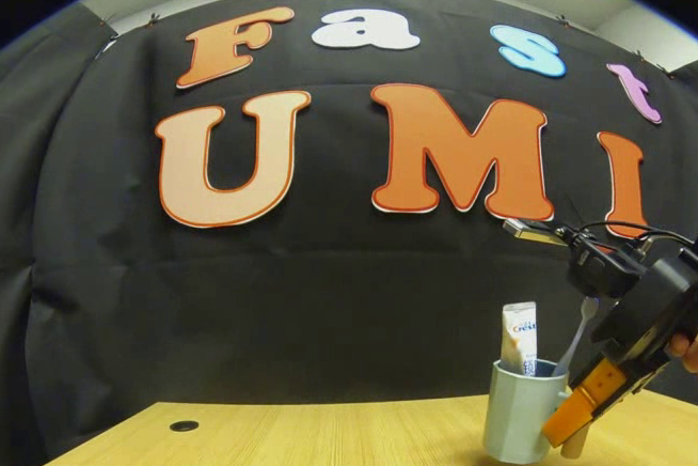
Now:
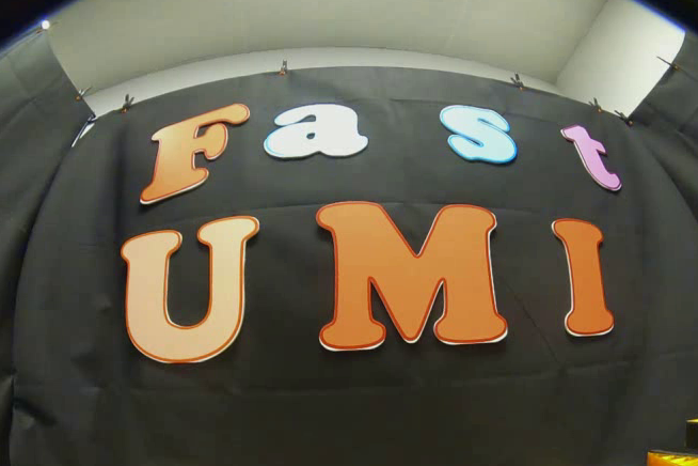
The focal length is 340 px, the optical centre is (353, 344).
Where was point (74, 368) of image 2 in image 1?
[93, 249]
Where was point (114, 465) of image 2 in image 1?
[138, 352]
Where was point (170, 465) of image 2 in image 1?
[204, 343]
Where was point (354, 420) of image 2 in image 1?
[408, 288]
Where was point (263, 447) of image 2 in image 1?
[311, 315]
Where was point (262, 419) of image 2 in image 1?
[311, 285]
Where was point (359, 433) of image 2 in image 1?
[412, 302]
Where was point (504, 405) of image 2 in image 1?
[547, 289]
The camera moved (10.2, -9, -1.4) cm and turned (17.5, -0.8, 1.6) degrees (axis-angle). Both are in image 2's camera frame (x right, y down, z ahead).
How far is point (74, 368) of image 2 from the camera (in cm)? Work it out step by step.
In image 1: (93, 249)
Lens distortion: too large to triangulate
Depth ≈ 54.3 cm
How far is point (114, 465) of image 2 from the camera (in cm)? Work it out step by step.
In image 1: (138, 352)
Lens distortion: too large to triangulate
Depth ≈ 54.3 cm
